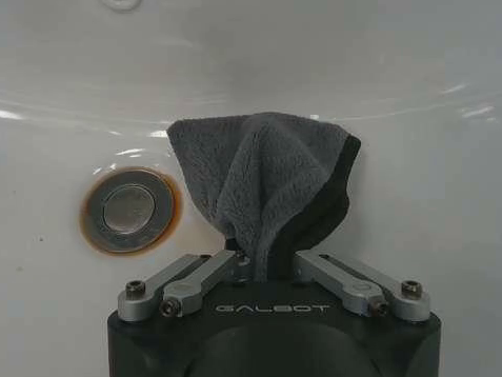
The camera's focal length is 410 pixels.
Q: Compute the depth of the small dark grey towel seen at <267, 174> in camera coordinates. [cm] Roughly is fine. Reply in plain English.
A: The small dark grey towel seen at <267, 174> has a depth from the camera of 18 cm.
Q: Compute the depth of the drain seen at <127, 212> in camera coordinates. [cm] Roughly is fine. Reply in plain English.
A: The drain seen at <127, 212> has a depth from the camera of 26 cm.
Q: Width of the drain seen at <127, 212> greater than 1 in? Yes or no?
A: Yes
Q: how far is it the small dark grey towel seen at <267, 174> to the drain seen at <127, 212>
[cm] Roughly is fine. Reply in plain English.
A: Taking depth into account, the small dark grey towel seen at <267, 174> and the drain seen at <127, 212> are 12 cm apart.
